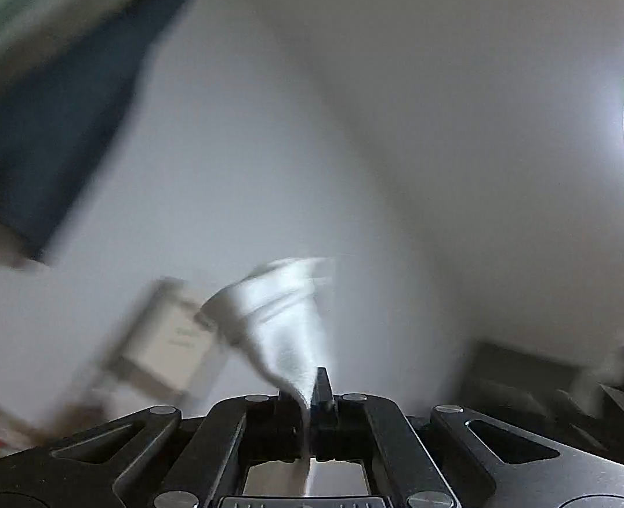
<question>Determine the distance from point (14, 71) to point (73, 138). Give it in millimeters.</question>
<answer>A string stretched from point (14, 71) to point (73, 138) would measure 506 millimeters.</answer>
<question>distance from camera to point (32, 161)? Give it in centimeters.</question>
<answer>Point (32, 161) has a depth from the camera of 92.1 centimeters.</answer>
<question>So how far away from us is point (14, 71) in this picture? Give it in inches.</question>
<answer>From where the picture was taken, point (14, 71) is about 45.6 inches away.</answer>
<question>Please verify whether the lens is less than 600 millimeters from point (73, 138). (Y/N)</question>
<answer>N</answer>
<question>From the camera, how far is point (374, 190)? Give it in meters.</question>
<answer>Point (374, 190) sits 2.304 meters from the camera.</answer>
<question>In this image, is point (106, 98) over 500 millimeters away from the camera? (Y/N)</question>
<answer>Y</answer>
